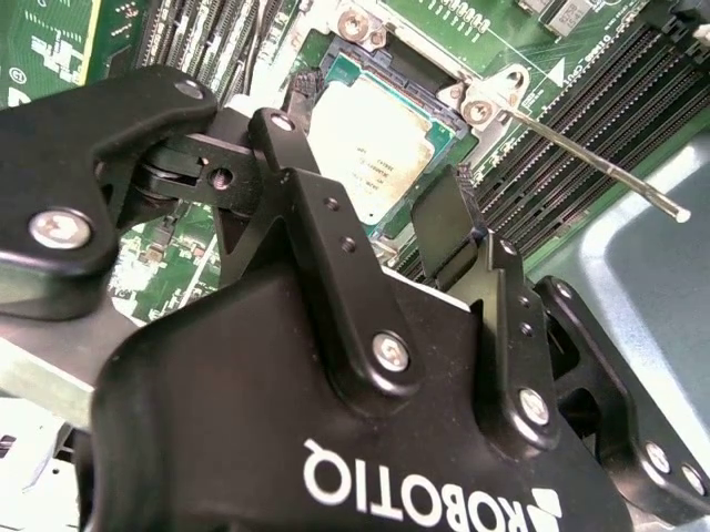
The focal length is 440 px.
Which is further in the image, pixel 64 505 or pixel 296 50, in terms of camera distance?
pixel 64 505

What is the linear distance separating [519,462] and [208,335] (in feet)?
0.188

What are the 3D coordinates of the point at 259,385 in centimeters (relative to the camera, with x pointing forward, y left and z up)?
(6.3, 1.3, -1.7)

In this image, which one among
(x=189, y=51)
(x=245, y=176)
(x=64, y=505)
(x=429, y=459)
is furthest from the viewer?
(x=64, y=505)

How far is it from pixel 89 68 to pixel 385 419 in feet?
0.369

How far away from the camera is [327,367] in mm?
70

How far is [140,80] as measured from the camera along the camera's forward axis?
0.098 m

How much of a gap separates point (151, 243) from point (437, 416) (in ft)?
0.516

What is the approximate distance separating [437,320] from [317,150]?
0.263 ft

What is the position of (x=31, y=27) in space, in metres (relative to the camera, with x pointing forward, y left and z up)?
(0.136, 0.100, 0.074)

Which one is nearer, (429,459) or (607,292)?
(429,459)

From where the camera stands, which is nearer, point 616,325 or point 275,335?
point 275,335

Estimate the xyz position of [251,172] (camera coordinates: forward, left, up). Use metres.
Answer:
(0.113, 0.026, 0.024)

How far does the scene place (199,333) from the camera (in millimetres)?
64

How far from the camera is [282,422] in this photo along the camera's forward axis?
0.198 feet

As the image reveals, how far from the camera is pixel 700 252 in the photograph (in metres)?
0.133

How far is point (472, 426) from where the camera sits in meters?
0.077

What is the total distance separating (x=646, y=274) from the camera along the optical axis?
14.5cm

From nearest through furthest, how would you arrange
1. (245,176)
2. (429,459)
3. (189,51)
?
(429,459)
(245,176)
(189,51)

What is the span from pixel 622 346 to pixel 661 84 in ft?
0.267

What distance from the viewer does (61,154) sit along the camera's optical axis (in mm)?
71

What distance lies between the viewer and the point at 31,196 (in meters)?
0.062

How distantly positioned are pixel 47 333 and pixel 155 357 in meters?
0.018
